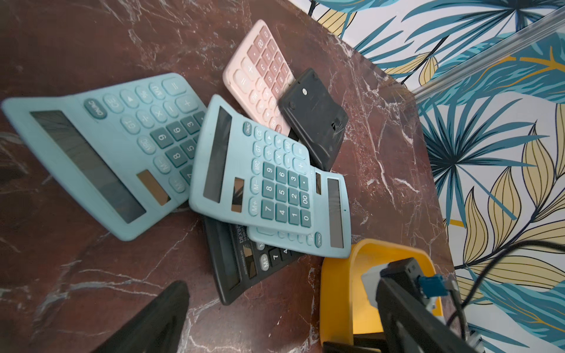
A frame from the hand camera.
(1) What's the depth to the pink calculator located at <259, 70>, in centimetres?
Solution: 24.8 centimetres, roughly.
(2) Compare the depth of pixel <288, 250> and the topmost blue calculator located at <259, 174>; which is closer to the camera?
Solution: the topmost blue calculator located at <259, 174>
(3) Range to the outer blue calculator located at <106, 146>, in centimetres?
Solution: Looks like 16.6 centimetres.
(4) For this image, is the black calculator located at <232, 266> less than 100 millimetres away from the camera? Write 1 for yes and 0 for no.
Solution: 0
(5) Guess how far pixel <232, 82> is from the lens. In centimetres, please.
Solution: That's 21.5 centimetres.
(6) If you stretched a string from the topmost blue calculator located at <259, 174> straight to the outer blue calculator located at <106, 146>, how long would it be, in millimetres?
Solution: Around 135 millimetres, point to point.
